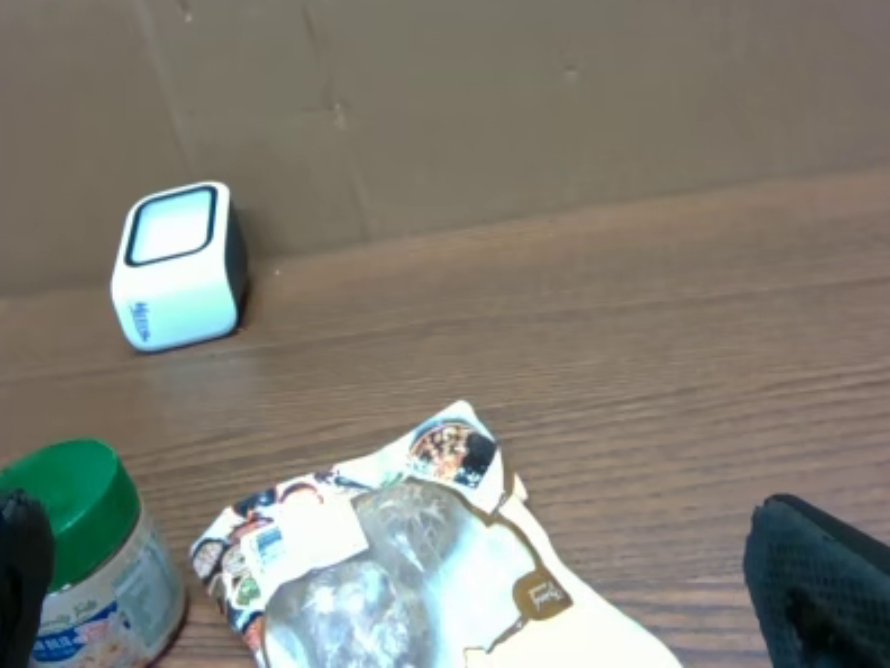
how far till the fingertips are even with the green-lidded jar @ [111, 615]
(1) 10.8 inches
(2) 5.0 inches
(3) 7.4 inches
(4) 15.7 inches
2
My fingers vs the green-lidded jar @ [111, 615]: how far apart, left to right?
(1) 4.5 inches right
(2) 4.5 inches left
2
up/down in my cam frame to face the green-lidded jar @ [111, 615]
(1) up
(2) down
2
